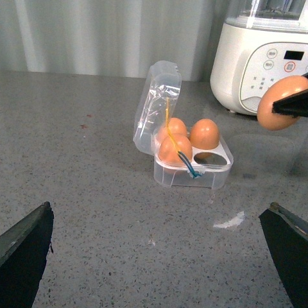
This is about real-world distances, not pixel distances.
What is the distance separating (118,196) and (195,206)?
92 millimetres

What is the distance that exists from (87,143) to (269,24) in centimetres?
38.4

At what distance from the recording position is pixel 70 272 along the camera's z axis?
0.218 m

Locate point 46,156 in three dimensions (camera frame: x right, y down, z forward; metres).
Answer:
(-0.159, 0.003, 0.367)

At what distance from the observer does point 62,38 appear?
0.690 metres

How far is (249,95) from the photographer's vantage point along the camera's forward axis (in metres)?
0.509

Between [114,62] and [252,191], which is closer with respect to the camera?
[252,191]

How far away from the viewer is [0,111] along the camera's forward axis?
0.486 metres

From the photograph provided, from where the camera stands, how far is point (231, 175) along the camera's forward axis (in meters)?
0.371

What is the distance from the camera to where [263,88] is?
50.1 centimetres

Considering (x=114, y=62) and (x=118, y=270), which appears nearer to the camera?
(x=118, y=270)

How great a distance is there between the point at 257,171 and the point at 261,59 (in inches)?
8.56

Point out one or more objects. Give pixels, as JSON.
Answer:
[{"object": "small clear plastic four-slot box", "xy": [186, 177]}]

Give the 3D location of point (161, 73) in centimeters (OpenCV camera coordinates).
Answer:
(0.8, -8.5, 27.3)

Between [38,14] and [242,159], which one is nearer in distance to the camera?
[242,159]

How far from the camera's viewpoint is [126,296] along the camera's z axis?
0.207 metres

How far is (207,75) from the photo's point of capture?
75.7cm

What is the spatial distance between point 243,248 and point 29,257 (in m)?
0.233
